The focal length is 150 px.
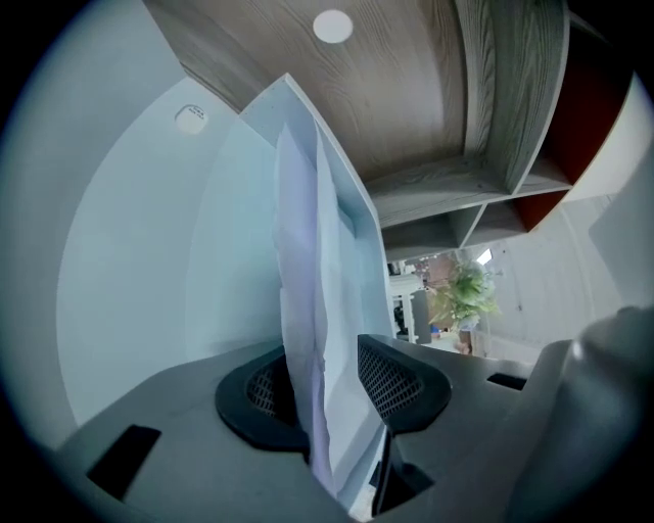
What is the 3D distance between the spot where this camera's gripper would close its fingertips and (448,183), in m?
0.33

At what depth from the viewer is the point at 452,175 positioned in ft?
0.80

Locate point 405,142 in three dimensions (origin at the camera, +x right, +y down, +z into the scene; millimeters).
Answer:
(143, -230, 239)

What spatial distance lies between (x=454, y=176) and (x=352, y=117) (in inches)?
8.99

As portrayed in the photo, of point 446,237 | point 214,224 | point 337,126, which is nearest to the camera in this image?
point 214,224

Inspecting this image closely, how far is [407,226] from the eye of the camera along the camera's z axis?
520mm

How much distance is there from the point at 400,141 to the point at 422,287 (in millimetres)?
359

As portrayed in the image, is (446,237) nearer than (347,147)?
No

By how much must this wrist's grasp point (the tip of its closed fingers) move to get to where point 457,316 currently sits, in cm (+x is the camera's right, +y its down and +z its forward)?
(27.2, 7.1, 16.7)

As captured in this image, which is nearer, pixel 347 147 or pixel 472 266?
pixel 347 147

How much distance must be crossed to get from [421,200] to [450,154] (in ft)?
0.46

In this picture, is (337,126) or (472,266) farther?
(472,266)

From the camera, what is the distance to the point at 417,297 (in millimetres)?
2191

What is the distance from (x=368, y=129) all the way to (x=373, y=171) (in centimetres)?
9.9

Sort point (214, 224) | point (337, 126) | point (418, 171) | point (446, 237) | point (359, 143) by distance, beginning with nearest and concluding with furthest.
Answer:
point (214, 224)
point (337, 126)
point (359, 143)
point (418, 171)
point (446, 237)

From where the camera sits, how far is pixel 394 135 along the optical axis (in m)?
0.23

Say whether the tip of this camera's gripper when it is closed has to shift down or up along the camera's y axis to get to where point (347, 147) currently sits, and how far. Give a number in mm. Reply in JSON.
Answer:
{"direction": "up", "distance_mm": 270}

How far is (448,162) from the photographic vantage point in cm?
25.2

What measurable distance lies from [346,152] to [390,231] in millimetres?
354

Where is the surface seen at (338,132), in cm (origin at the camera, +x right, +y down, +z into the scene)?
(1.3, -22.8, 22.6)

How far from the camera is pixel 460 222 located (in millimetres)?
361

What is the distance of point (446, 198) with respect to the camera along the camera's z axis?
24.3cm

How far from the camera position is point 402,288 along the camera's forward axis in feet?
1.37

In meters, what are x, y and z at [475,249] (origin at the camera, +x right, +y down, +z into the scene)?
(0.476, -0.036, 0.400)

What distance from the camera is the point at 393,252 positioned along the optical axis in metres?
0.52

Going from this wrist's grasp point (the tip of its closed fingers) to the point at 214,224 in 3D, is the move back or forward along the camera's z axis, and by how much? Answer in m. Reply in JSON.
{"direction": "back", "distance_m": 0.023}

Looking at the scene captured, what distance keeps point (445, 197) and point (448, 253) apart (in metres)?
0.27
